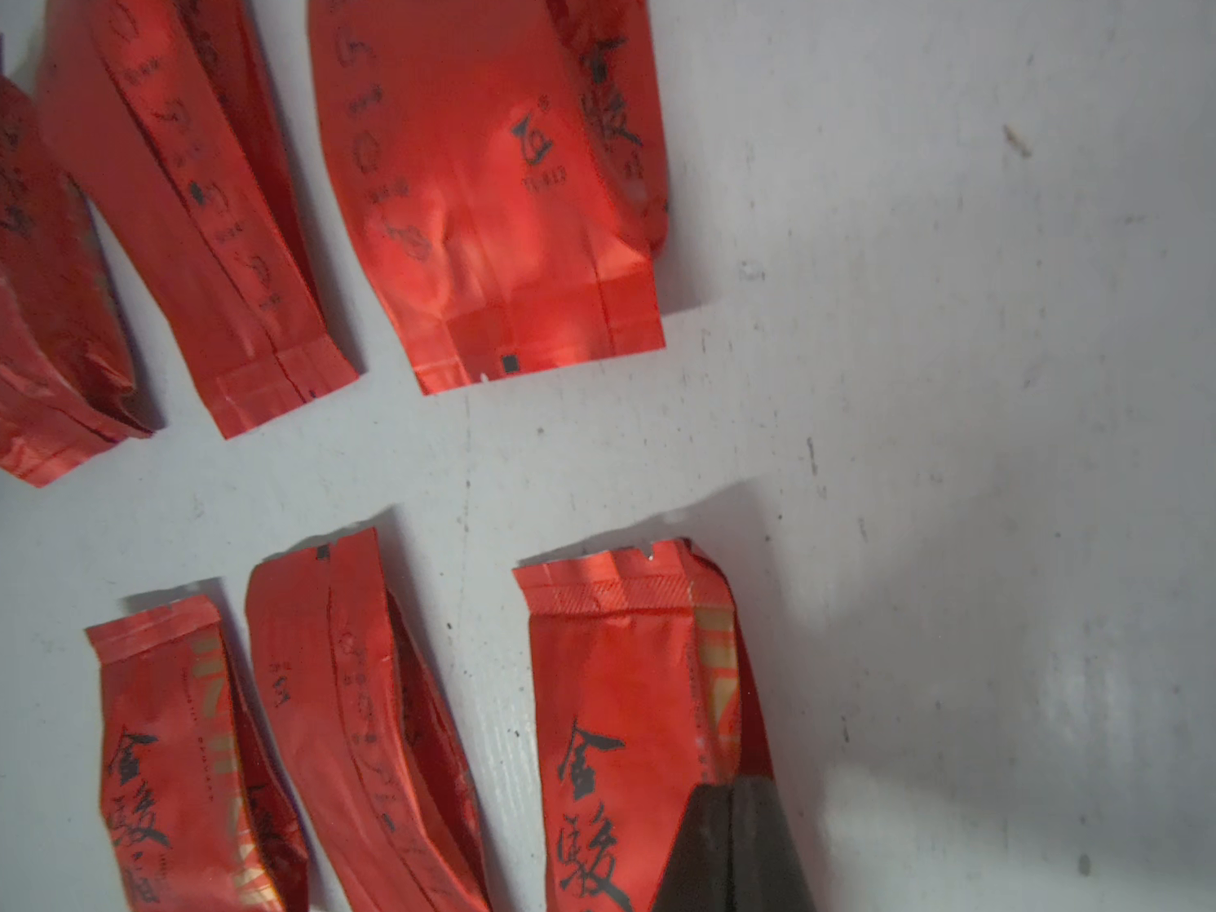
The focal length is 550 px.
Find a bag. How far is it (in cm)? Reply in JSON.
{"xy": [485, 83], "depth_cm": 8.5}
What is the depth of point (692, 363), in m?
0.102
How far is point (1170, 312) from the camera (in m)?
0.078
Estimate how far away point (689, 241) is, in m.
0.098
